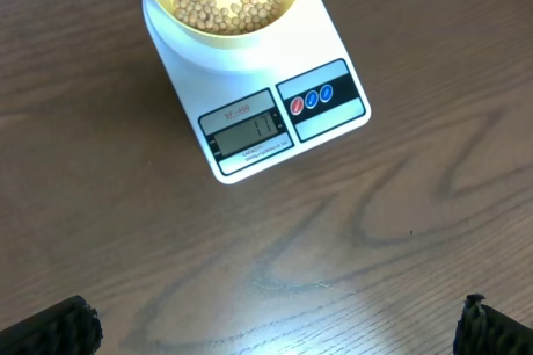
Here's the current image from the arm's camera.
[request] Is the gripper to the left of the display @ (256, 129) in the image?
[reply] No
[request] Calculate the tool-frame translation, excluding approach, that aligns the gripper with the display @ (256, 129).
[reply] Left: 2.1 cm, down: 2.2 cm
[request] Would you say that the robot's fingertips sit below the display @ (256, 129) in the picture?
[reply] Yes
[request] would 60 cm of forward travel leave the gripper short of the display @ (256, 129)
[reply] No
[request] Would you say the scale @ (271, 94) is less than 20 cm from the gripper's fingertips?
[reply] No
